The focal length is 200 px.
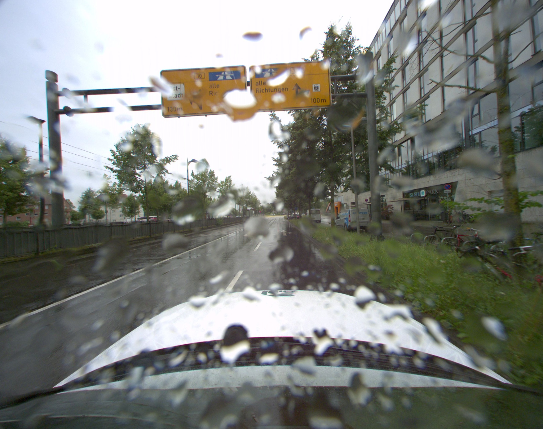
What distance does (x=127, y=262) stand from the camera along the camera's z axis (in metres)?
10.4

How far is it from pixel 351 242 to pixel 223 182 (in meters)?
28.9

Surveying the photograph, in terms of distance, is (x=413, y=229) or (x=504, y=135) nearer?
(x=504, y=135)

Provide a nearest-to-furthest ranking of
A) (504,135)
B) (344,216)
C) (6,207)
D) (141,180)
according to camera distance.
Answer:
(504,135) → (141,180) → (344,216) → (6,207)

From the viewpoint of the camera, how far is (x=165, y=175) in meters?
12.7

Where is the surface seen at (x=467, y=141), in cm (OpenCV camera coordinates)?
(284, -105, 300)

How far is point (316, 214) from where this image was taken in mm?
33819

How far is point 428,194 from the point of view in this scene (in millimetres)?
22311

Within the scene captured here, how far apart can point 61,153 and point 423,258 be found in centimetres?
1263

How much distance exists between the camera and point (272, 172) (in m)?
22.0

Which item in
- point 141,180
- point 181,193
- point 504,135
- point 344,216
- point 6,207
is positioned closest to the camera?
point 504,135

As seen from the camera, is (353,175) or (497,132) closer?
(497,132)

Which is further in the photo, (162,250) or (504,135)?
(162,250)

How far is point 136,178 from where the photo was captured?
1326 cm

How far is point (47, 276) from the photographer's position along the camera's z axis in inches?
260

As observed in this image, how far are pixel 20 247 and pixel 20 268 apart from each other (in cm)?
98

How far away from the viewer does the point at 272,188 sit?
917 inches

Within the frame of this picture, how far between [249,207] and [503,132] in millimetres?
62235

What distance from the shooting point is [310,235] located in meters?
13.1

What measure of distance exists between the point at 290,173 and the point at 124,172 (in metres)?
12.6

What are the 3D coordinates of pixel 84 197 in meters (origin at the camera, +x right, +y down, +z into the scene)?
(-31.09, -2.59, 33.09)

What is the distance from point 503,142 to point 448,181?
21473 millimetres

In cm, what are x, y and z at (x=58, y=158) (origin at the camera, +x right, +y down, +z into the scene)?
(-846, -211, 794)
